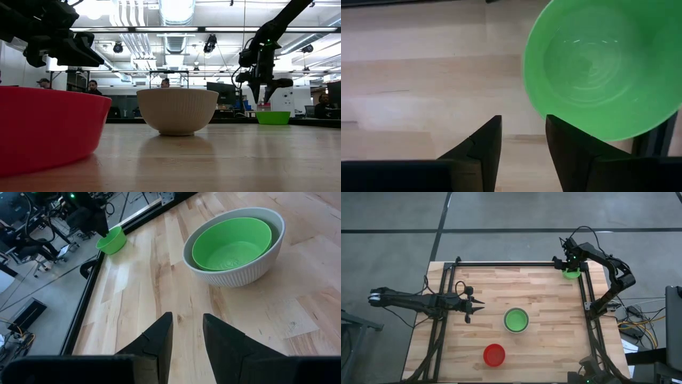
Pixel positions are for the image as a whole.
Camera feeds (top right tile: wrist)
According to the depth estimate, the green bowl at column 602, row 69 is 0.164 metres from the camera.
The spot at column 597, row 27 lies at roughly 0.155 metres from the camera.
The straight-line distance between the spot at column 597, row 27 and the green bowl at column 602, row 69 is 0.038 metres.
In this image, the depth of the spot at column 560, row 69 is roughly 0.169 metres.
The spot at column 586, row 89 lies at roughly 0.171 metres from the camera.
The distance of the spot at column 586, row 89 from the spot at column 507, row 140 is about 0.101 metres.
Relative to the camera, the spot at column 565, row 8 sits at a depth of 0.150 metres.
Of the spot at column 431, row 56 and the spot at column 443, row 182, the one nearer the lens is the spot at column 443, row 182.
